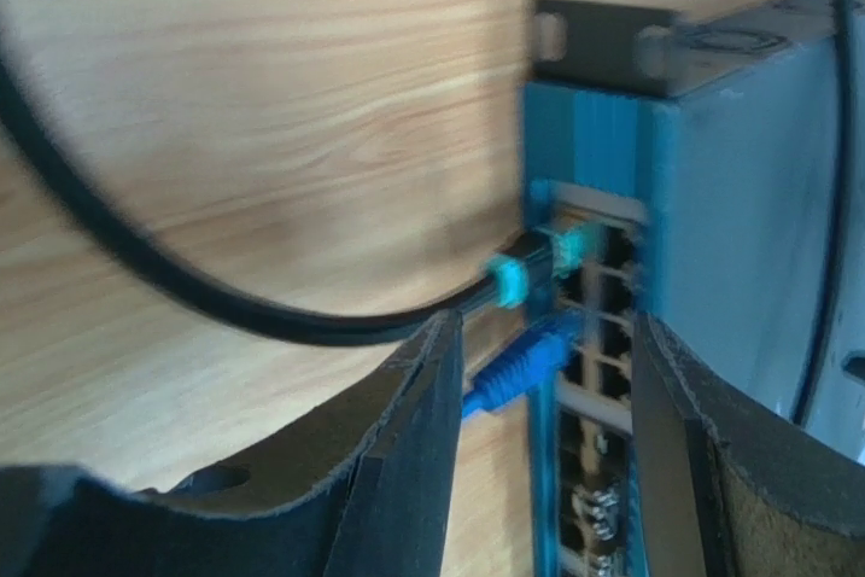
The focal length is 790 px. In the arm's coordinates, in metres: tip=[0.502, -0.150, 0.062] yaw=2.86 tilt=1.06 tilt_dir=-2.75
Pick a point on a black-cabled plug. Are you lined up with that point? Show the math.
Black-cabled plug: pixel (515, 280)
Where the gripper would land if lowered straight down: (382, 281)
Error right in the picture: about 0.021 m
Error up in the picture: about -0.001 m
Picture right, in the arm's axes = (cos(yaw), sin(yaw)) = (cos(2.86), sin(2.86)) = (-0.961, 0.278)
Picture up, in the arm's axes = (-sin(yaw), cos(yaw)) = (-0.278, -0.961)
Move = error right * picture right + error up * picture up = 0.021 * (-0.961, 0.278) + (-0.001) * (-0.278, -0.961) = (-0.020, 0.007) m
Goal = tip + move = (0.502, -0.150) + (-0.020, 0.007) = (0.482, -0.143) m
Distance to move = sqrt((-0.020)^2 + 0.007^2) = 0.021 m
Lined up (within 0.02 m)? 0.021 >= 0.02, so no
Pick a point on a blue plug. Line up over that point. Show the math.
Blue plug: pixel (515, 372)
Where the gripper would land if lowered straight down: (382, 281)
Error right in the picture: about 0.029 m
Error up in the picture: about -0.029 m
Picture right, in the arm's axes = (cos(yaw), sin(yaw)) = (cos(2.86), sin(2.86)) = (-0.961, 0.278)
Picture up, in the arm's axes = (-sin(yaw), cos(yaw)) = (-0.278, -0.961)
Move = error right * picture right + error up * picture up = 0.029 * (-0.961, 0.278) + (-0.029) * (-0.278, -0.961) = (-0.020, 0.036) m
Goal = tip + move = (0.502, -0.150) + (-0.020, 0.036) = (0.482, -0.114) m
Distance to move = sqrt((-0.020)^2 + 0.036^2) = 0.041 m
Lined up already (within 0.02 m)? 0.041 >= 0.02, so no
